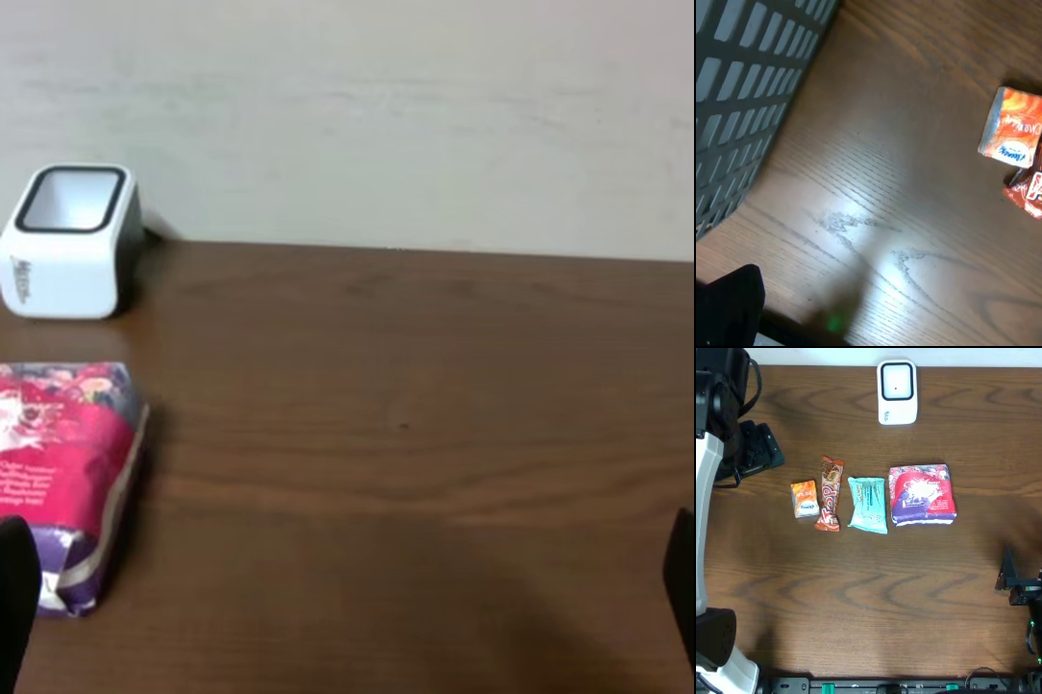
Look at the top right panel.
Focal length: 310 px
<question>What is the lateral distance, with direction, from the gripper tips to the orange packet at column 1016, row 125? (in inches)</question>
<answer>Estimate: 4.2 inches to the right.</answer>
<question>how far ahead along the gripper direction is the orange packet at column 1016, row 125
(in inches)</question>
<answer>About 9.1 inches, forward only.</answer>
